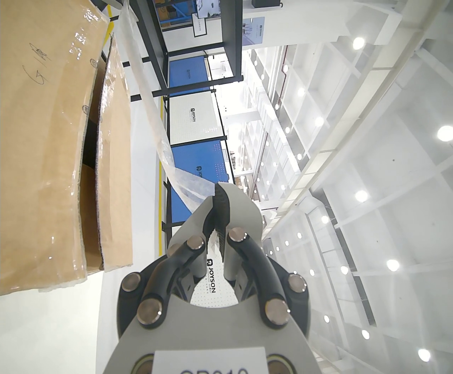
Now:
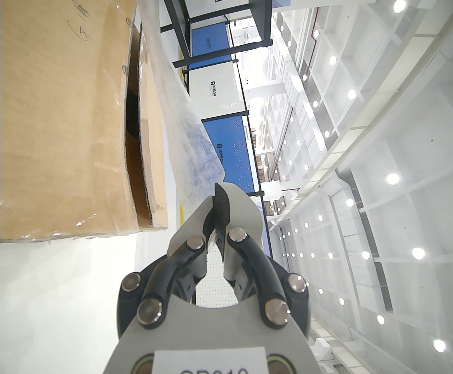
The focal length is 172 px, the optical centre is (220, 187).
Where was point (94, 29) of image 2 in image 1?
[53, 71]
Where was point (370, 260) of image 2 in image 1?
[349, 274]
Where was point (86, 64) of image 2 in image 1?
[40, 107]
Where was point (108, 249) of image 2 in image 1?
[66, 290]
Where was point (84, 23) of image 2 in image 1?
[42, 67]
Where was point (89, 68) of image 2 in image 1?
[43, 111]
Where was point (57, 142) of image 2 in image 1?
[0, 191]
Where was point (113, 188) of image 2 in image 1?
[59, 234]
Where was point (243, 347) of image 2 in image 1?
on the gripper
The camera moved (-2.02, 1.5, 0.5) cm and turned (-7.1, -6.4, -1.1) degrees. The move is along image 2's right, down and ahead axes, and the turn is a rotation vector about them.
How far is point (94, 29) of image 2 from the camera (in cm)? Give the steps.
In image 1: (53, 71)
Lens distortion: too large to triangulate
Estimated depth ≈ 13.2 cm
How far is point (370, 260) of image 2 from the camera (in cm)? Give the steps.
In image 1: (349, 274)
Lens distortion: too large to triangulate
Estimated depth ≈ 369.7 cm
